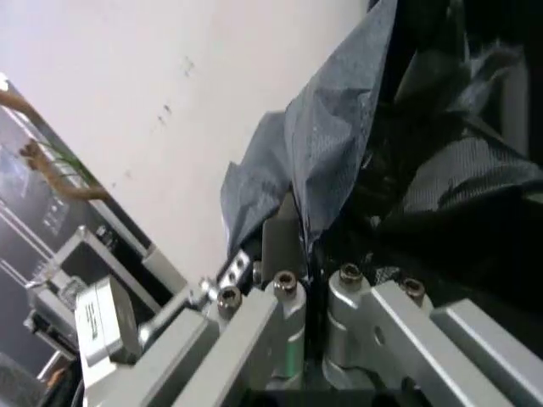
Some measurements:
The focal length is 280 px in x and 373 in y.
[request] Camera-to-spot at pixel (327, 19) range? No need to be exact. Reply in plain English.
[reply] The estimated depth of the spot at pixel (327, 19) from the camera is 405 mm.
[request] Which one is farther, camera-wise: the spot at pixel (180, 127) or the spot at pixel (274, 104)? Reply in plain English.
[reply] In terms of distance to the camera, between the spot at pixel (180, 127) and the spot at pixel (274, 104) the larger belongs to the spot at pixel (180, 127).
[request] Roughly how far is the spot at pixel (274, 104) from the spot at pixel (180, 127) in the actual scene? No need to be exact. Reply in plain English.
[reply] The spot at pixel (274, 104) and the spot at pixel (180, 127) are 222 mm apart.
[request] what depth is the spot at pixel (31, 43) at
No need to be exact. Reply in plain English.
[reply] Along the camera's viewing axis, the spot at pixel (31, 43) is 609 mm out.
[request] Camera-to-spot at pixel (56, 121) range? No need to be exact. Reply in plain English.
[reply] Relative to the camera, the spot at pixel (56, 121) sits at a depth of 701 mm.
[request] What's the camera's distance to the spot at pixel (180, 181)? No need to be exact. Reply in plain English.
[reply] The spot at pixel (180, 181) has a depth from the camera of 666 mm.
